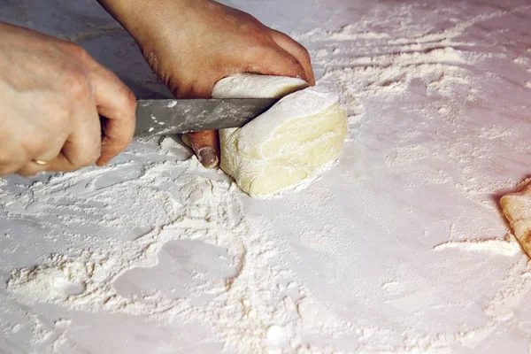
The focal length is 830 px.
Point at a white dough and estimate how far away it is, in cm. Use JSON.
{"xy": [280, 133], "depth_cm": 77.3}
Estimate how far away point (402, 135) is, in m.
0.884
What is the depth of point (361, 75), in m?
0.975
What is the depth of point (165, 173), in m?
0.830
